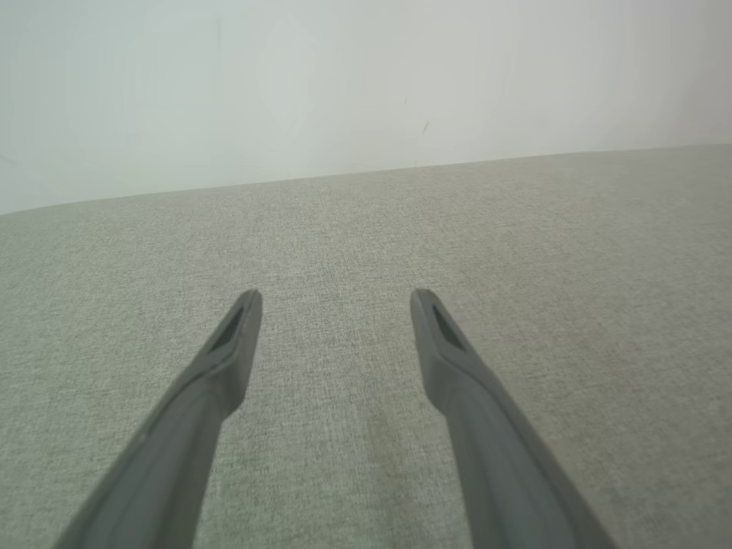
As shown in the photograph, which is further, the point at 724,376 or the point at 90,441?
the point at 724,376

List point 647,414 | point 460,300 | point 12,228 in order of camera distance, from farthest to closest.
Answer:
point 12,228, point 460,300, point 647,414

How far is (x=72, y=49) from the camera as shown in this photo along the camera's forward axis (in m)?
0.410

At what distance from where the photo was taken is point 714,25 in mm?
568

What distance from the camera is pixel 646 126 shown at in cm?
64.0

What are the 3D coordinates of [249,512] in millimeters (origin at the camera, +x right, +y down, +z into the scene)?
(-42, 87, 126)

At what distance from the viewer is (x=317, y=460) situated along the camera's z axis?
0.463 ft

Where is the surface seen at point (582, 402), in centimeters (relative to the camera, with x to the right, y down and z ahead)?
(9.6, 5.7, 16.7)

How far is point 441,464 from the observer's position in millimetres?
143

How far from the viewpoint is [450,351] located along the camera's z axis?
84 mm

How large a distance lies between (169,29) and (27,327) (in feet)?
1.331

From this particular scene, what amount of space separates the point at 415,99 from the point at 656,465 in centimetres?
51.1

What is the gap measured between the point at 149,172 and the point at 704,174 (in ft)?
2.112

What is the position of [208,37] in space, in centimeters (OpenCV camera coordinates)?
(-19.3, -29.2, 44.1)

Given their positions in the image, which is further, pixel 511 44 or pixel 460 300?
pixel 511 44

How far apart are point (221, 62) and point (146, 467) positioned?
526 mm

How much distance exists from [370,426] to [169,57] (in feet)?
1.660

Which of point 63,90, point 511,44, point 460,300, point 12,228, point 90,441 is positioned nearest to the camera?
point 90,441

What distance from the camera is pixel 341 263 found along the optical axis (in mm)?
240

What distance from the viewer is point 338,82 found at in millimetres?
504

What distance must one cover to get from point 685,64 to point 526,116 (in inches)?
10.34

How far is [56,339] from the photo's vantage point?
0.601ft

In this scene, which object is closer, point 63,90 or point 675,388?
point 675,388
